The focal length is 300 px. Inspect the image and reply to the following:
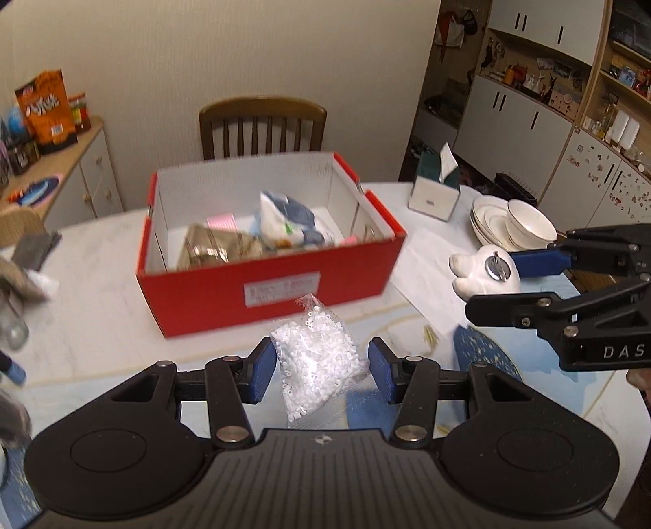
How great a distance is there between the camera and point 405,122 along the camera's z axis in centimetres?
123.5

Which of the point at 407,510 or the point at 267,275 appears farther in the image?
the point at 267,275

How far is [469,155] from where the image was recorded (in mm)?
2292

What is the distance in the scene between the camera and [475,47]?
1.925m

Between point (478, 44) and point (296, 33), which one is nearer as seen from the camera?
point (296, 33)

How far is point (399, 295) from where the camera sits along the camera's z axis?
1.331 feet

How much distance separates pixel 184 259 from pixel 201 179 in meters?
0.145

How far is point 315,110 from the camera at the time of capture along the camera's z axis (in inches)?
37.63

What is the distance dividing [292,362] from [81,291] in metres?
0.377

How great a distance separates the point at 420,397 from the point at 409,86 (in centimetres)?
136.8

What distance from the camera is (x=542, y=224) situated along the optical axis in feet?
1.531

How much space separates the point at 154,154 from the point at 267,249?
34.89 inches

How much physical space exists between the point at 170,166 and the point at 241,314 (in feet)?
3.129

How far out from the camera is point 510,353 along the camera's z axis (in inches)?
13.90

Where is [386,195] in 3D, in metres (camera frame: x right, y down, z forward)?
(0.131, -0.151, 0.589)

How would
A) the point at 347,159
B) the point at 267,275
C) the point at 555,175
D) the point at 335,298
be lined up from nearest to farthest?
the point at 267,275 → the point at 335,298 → the point at 347,159 → the point at 555,175

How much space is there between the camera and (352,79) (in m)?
1.016

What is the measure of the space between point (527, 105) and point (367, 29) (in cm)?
154.9

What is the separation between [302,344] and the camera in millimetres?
158

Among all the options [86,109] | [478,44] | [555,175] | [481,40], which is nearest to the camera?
[86,109]

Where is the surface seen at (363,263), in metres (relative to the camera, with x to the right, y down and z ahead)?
(0.045, -0.009, 0.329)

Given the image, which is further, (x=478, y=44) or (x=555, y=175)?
(x=478, y=44)

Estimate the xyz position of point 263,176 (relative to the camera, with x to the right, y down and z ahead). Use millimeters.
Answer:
(-88, -142, 440)
